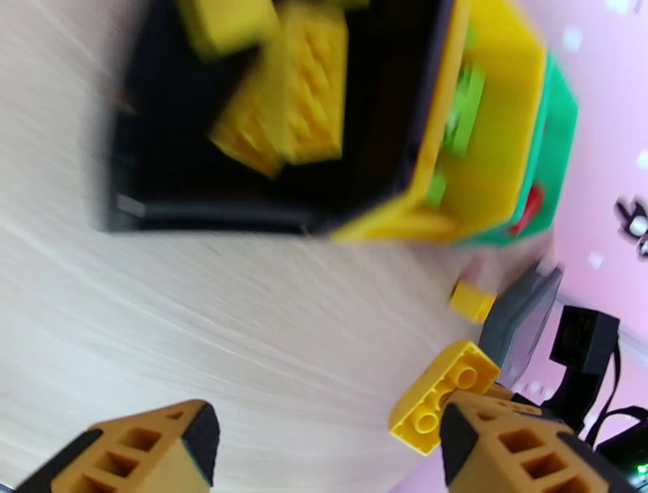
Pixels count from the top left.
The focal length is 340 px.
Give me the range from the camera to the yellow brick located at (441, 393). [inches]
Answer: 6.4 inches
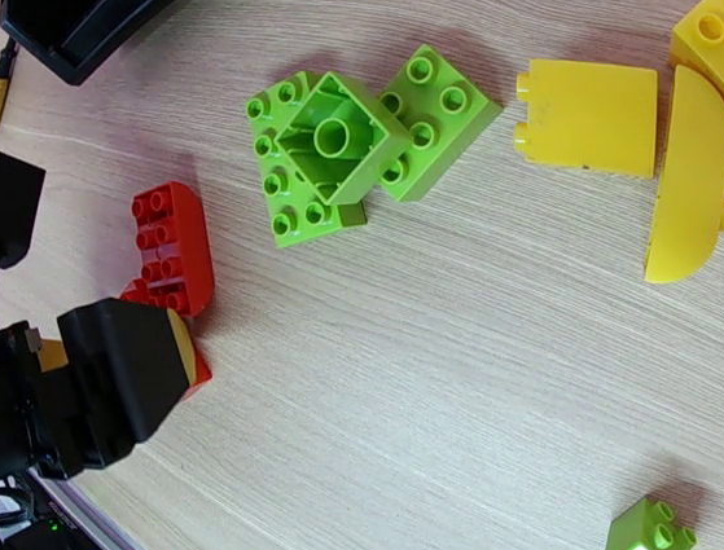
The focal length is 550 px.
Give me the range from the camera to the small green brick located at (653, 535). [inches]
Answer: 5.8 inches
